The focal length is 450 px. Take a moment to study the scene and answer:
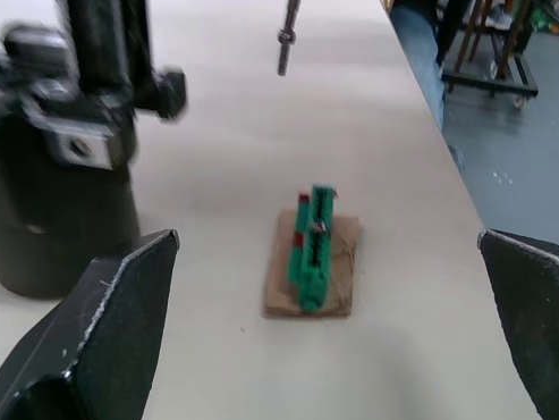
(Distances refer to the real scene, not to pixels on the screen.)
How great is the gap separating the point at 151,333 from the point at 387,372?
0.239 feet

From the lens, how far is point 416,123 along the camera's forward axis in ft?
0.792

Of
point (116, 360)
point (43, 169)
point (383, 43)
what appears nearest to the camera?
point (116, 360)

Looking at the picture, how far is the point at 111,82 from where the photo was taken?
0.102 meters

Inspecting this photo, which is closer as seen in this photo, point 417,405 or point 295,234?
point 417,405

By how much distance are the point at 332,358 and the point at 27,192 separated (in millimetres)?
91

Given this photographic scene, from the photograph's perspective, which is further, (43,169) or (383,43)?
(383,43)

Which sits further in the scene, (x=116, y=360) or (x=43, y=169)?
(x=43, y=169)

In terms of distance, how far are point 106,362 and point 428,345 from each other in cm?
10.0

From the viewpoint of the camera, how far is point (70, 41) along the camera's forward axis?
96mm

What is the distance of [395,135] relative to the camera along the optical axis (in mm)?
231

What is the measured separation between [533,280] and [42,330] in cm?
8.1

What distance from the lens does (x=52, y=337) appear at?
6.3 centimetres

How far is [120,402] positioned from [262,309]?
0.249 ft

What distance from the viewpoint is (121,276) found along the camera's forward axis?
2.87 inches

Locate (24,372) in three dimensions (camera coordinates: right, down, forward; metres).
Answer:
(-0.033, 0.021, 0.059)

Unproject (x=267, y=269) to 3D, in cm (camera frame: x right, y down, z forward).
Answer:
(-0.4, 2.1, 15.5)

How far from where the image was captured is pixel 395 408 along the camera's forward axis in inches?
4.64

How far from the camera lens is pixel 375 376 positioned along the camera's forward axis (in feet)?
0.411

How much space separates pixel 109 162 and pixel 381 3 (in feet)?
1.320

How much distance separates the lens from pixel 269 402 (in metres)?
0.118

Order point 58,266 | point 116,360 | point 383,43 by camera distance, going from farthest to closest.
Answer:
point 383,43
point 58,266
point 116,360

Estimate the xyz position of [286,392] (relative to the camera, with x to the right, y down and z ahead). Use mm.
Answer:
(2, 49, 120)
